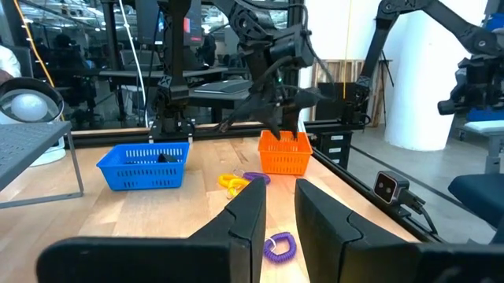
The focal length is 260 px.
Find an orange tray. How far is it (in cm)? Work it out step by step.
Position in the image: (286, 153)
Edges: (259, 151), (311, 154)
Span in pixels = sqrt((311 - 259)^2 + (154 - 151)^2) = 52 px
Real span: about 10.6 cm
Depth = focal length * real span / span in pixels = 260 * 10.6 / 52 = 53.0 cm
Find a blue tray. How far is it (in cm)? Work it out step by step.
Position in the image: (147, 174)
Edges: (100, 168), (184, 164)
Span in pixels = sqrt((184 - 100)^2 + (168 - 164)^2) = 84 px
Real span: about 14.1 cm
Depth = focal length * real span / span in pixels = 260 * 14.1 / 84 = 43.6 cm
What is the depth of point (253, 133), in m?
0.760
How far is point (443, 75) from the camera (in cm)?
223.0
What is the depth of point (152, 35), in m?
1.022
